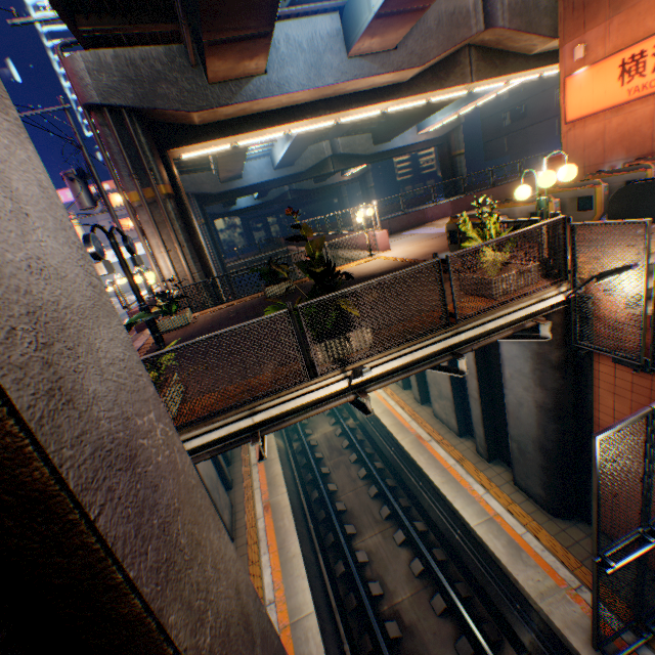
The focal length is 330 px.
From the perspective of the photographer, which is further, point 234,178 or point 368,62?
point 234,178

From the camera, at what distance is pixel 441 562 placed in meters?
9.23

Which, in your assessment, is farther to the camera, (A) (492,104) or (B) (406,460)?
(A) (492,104)

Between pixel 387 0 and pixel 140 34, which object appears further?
pixel 140 34

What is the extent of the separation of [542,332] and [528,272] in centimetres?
127

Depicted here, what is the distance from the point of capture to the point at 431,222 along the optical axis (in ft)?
69.9

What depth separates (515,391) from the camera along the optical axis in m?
8.09

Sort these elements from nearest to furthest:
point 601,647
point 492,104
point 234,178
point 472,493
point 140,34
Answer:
point 601,647
point 472,493
point 140,34
point 234,178
point 492,104

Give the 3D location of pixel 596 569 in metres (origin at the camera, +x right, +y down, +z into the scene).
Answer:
(4.31, 3.88, 5.25)

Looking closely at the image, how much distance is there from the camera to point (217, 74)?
11.2 m

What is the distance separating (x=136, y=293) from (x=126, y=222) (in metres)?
40.9

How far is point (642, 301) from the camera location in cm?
506

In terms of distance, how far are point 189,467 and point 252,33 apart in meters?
11.8

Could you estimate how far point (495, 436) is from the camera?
10.2 metres

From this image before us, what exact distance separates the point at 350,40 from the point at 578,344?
13.0m

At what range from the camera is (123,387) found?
92.9 inches

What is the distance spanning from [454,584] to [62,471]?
10282 millimetres

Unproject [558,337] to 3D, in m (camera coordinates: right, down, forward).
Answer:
(4.67, 0.20, 6.63)

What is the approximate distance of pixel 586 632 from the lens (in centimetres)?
625

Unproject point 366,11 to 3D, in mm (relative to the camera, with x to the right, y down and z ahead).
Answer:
(1282, -10273, 10656)

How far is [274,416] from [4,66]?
84.9 meters

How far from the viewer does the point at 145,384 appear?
2.78m

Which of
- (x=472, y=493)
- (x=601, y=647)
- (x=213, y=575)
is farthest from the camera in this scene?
(x=472, y=493)
